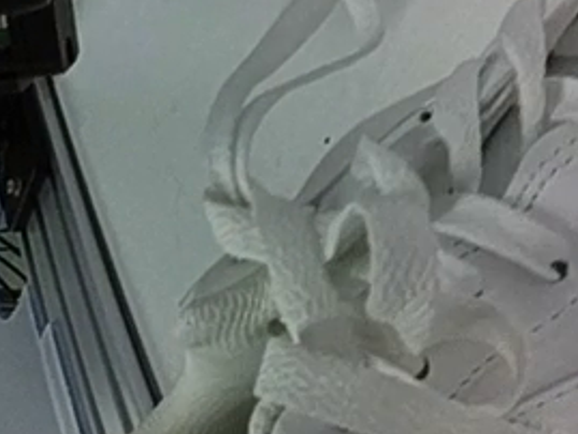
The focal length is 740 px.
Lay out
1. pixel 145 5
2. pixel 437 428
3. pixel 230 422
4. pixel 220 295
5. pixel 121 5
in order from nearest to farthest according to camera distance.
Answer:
1. pixel 437 428
2. pixel 220 295
3. pixel 230 422
4. pixel 145 5
5. pixel 121 5

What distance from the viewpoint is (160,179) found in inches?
15.00

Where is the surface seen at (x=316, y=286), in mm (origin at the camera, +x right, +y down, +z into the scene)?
(4, 10, 107)

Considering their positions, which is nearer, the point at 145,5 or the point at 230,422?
the point at 230,422

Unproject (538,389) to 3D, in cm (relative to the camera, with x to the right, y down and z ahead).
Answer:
(3.9, 2.7, 10.9)

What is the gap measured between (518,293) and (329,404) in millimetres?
33

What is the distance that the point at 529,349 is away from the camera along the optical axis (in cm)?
10.8

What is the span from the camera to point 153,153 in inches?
15.34

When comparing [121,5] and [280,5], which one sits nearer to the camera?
[280,5]

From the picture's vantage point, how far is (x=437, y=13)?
24.0 centimetres

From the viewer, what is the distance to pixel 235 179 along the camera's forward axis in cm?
11.9

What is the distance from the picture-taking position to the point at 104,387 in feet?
1.258

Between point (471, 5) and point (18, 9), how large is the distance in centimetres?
15.8

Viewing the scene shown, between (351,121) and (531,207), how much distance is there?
16.6 centimetres

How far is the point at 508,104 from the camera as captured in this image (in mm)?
109

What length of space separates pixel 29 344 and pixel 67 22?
1.126 ft

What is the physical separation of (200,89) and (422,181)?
0.263m

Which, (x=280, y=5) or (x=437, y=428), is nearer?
(x=437, y=428)

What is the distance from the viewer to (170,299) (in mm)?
361

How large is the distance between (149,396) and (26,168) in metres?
0.215

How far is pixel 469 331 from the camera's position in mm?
105

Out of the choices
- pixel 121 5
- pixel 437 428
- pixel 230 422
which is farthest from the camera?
pixel 121 5

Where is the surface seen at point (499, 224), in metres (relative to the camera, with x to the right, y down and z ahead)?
(0.031, 0.001, 0.105)
